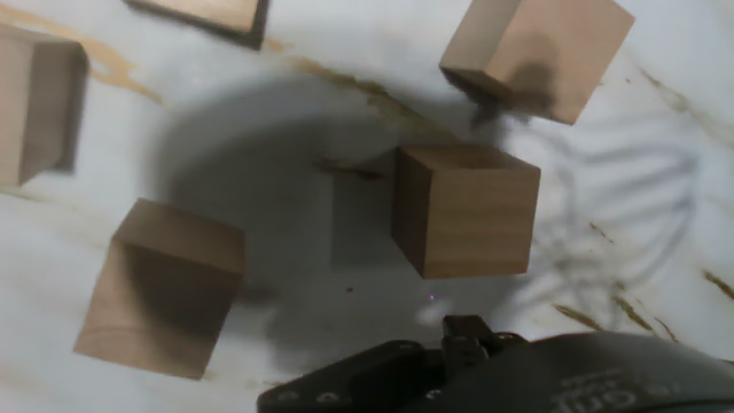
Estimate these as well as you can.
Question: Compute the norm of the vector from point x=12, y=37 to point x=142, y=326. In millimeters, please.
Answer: About 127 mm.

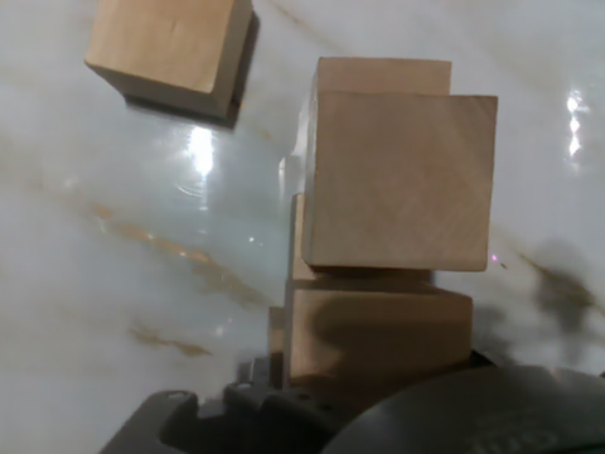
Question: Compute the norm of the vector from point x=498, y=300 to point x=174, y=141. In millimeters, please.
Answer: About 195 mm.

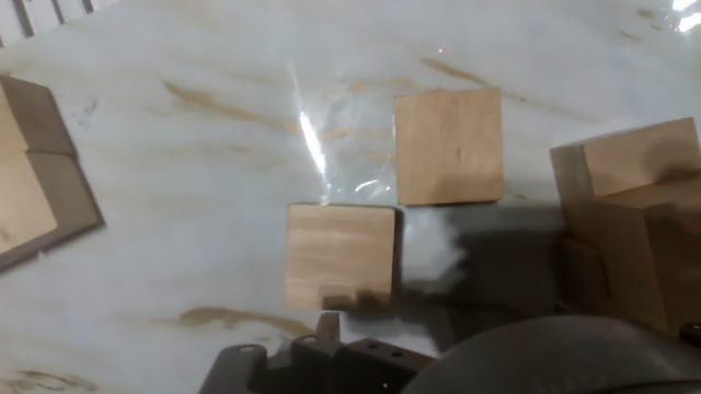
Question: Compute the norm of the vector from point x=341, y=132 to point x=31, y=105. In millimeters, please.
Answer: About 195 mm.

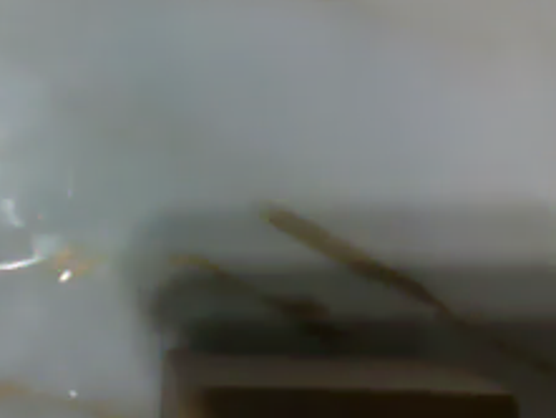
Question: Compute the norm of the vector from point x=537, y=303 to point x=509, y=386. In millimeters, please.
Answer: About 19 mm.

